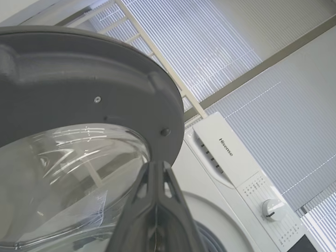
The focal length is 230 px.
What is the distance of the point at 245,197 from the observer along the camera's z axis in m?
0.506

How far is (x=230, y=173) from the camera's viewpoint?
0.513 meters

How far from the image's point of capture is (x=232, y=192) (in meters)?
0.511

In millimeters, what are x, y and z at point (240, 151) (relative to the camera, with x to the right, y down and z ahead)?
(169, 60, 530)

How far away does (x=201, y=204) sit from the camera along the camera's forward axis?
509mm

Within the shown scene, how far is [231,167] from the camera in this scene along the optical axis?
0.517 meters

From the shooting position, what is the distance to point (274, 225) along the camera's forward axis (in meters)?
0.497

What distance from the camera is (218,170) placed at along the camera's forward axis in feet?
1.702

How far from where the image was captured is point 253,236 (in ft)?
1.616

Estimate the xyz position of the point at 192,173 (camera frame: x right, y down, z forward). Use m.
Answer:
(0.057, 0.111, 0.522)

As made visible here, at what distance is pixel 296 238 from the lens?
1.638 ft

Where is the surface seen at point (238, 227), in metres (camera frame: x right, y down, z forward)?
(0.154, 0.221, 0.491)
